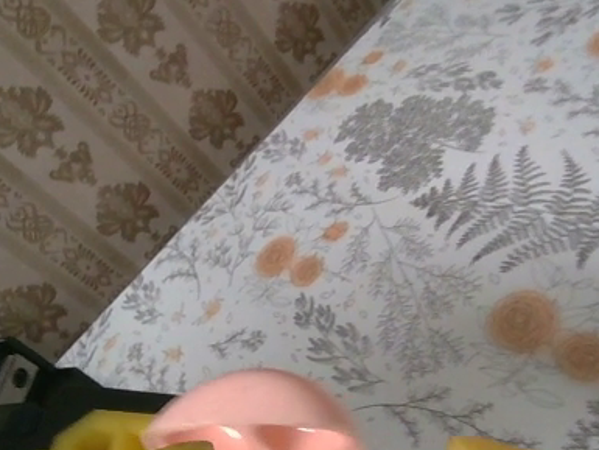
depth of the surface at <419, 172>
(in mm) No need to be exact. 467 millimeters
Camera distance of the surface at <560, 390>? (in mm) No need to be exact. 304 millimeters
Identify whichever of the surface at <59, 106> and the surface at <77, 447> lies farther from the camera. the surface at <59, 106>
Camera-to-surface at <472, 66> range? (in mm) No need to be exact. 513 millimeters
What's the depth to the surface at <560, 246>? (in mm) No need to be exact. 356 millimeters
